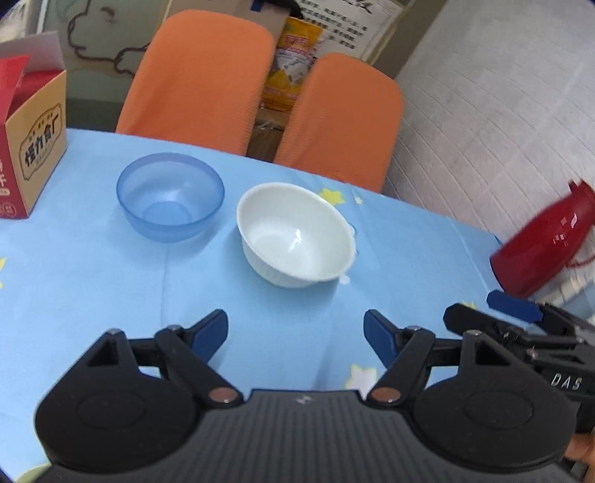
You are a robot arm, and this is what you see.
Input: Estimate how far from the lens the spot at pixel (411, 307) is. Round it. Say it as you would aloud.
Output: Thirty-two centimetres.
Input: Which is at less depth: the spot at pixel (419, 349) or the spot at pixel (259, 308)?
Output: The spot at pixel (419, 349).
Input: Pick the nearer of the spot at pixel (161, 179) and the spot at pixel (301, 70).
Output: The spot at pixel (161, 179).
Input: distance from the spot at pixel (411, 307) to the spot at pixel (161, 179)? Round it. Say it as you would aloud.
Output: Thirty-two centimetres.
